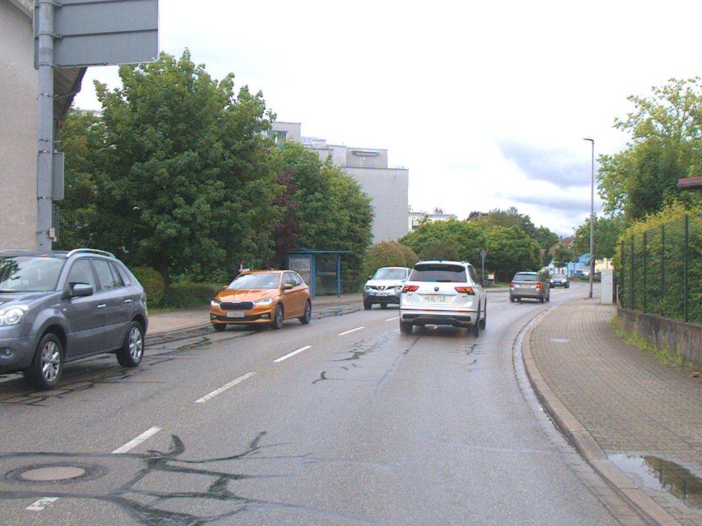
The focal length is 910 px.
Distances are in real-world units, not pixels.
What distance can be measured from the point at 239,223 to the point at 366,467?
25.8 m

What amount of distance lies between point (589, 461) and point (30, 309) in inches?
272

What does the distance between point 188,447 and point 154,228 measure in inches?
997

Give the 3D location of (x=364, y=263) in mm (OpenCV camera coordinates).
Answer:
(777, -17, 56106)

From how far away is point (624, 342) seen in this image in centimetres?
1867

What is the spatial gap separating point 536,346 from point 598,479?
11.2 metres

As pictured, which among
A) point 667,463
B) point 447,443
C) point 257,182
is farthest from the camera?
point 257,182

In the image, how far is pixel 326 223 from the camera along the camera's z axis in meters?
48.3

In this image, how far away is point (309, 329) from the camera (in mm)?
22421

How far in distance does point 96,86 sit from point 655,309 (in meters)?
24.7

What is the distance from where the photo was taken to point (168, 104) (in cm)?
3159

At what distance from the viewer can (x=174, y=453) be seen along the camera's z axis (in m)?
7.32

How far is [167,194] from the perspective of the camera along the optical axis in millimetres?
31736

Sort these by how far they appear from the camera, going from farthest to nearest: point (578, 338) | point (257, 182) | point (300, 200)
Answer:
point (300, 200) > point (257, 182) > point (578, 338)

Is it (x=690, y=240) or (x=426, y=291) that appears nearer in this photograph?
(x=690, y=240)

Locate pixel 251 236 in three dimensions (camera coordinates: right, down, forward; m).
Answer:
(-3.59, -0.90, 32.90)

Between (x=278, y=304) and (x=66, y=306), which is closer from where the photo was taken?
(x=66, y=306)

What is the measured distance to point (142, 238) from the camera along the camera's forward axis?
3298cm

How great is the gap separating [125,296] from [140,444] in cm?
591

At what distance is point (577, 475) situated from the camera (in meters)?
6.99

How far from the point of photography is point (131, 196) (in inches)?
1227

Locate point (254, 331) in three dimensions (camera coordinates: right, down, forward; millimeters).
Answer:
(-2288, 1555, 21674)

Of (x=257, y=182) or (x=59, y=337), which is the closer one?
(x=59, y=337)
